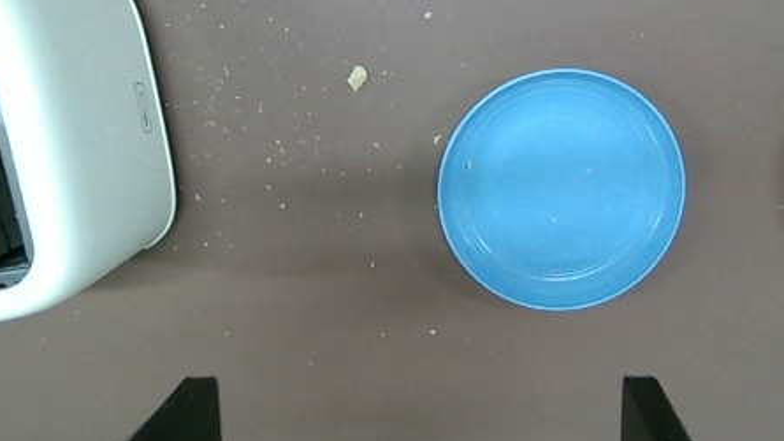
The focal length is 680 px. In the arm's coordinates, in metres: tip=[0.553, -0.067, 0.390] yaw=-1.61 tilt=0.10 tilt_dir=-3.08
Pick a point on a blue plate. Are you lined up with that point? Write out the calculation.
Blue plate: at (559, 183)
Going straight down, the gripper lands at: (448, 120)
Error right in the image ≈ 0.090 m
Error up in the image ≈ -0.054 m
Image right, in the arm's axes = (cos(yaw), sin(yaw)) = (cos(-1.61), sin(-1.61)) = (-0.039, -0.999)
Image up, in the arm's axes = (-sin(yaw), cos(yaw)) = (0.999, -0.039)
Move = error right × image right + error up × image up = 0.090 × (-0.039, -0.999) + (-0.054) × (0.999, -0.039) = (-0.057, -0.088) m
New position = tip + move = (0.553, -0.067) + (-0.057, -0.088) = (0.496, -0.155) m
Length of the move = √((-0.057)² + (-0.088)²) = 0.105 m
Lined up (within 0.02 m)? 0.105 ≥ 0.02, so no
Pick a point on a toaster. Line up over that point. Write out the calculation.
Toaster: at (25, 60)
Going straight down, the gripper lands at: (448, 120)
Error right in the image ≈ -0.238 m
Error up in the image ≈ 0.067 m
Image right, in the arm's axes = (cos(yaw), sin(yaw)) = (cos(-1.61), sin(-1.61)) = (-0.039, -0.999)
Image up, in the arm's axes = (-sin(yaw), cos(yaw)) = (0.999, -0.039)
Move = error right × image right + error up × image up = -0.238 × (-0.039, -0.999) + 0.067 × (0.999, -0.039) = (0.076, 0.235) m
New position = tip + move = (0.553, -0.067) + (0.076, 0.235) = (0.629, 0.168) m
Length of the move = √(0.076² + 0.235²) = 0.247 m
Lined up to begin with (within 0.02 m)? 0.247 ≥ 0.02, so no
